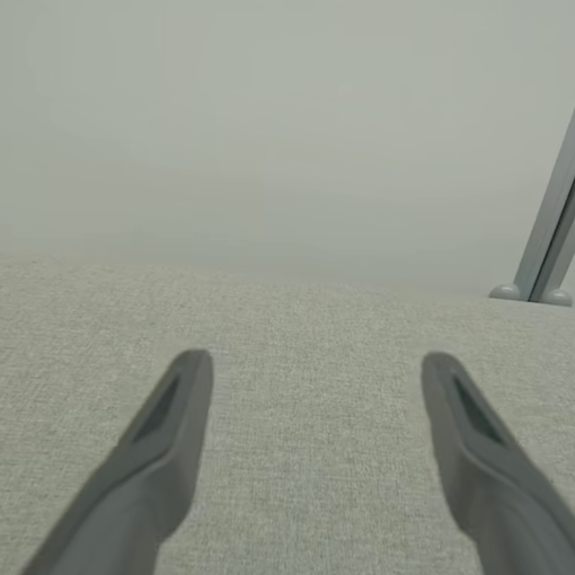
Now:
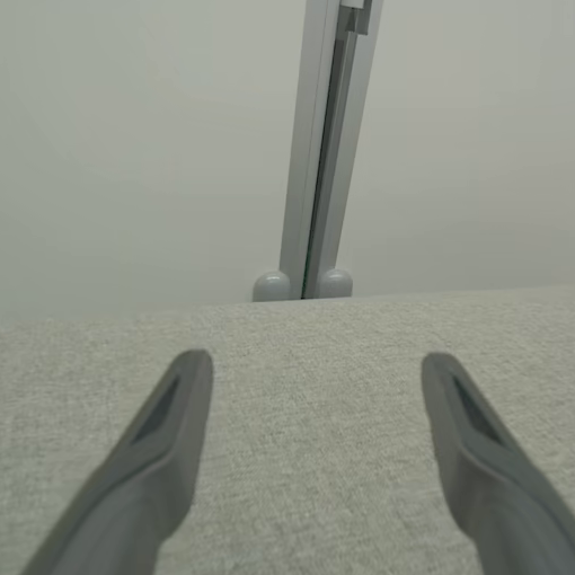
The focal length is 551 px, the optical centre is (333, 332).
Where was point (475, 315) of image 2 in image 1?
out of view
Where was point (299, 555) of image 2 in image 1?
[572, 406]
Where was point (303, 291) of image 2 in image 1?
[529, 301]
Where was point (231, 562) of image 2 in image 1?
[541, 400]
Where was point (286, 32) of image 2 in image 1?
[563, 107]
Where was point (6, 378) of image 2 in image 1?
[410, 310]
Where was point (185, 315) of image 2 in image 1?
[490, 296]
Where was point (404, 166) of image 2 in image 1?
out of view
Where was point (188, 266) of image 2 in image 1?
[448, 267]
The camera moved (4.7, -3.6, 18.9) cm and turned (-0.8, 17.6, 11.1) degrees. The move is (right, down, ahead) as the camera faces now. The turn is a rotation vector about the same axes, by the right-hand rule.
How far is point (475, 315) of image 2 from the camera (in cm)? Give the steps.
In image 1: out of view, so can't triangulate
Depth by eye: about 28.0 cm
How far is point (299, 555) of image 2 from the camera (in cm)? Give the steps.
In image 1: (572, 406)
Lens distortion: small
Without the rotation = (572, 406) rotated by (0.8, -17.6, -11.1) degrees = (398, 365)
Disparity in y = 365 - 555 = -190 px
Pixels from centre = 365 - 332 = 33 px
Depth = (focal length * move down - pixels from centre * move ahead) / disparity = (551 * (-3.6) - 33 * 18.9) / (-190) = (-1983.6 - 623.7) / (-190) = -2607.3 / (-190) = 13.7 cm
